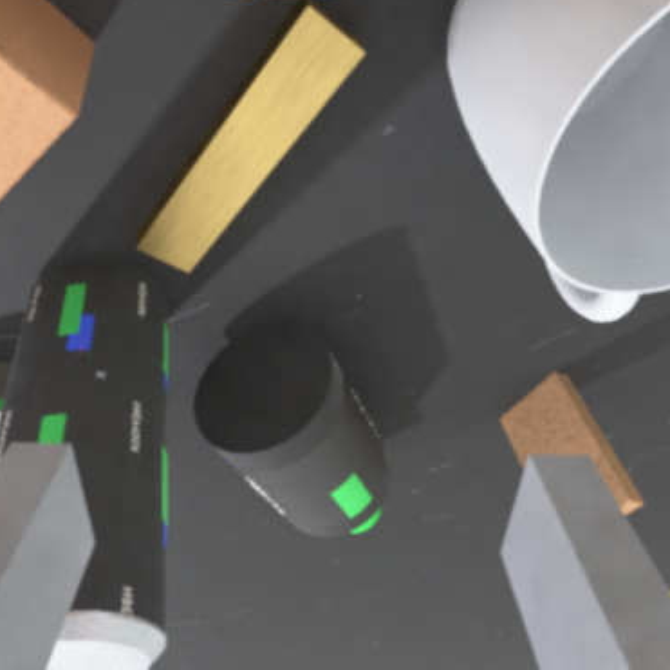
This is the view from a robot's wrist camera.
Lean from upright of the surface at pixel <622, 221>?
Approx. 2°
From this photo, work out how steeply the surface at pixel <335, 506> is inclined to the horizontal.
Approx. 9°
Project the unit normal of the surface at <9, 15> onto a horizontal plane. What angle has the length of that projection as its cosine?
Approx. 0°
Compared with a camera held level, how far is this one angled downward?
Approx. 42°
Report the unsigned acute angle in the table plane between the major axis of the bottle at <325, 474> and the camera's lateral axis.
Approx. 71°
